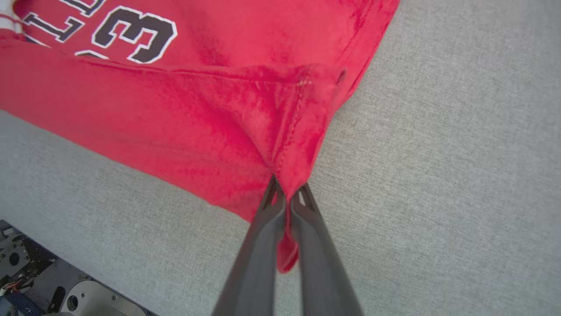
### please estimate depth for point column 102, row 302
36.3 centimeters.

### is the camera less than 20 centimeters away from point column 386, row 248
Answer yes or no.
Yes.

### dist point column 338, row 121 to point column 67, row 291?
57.5 centimeters.

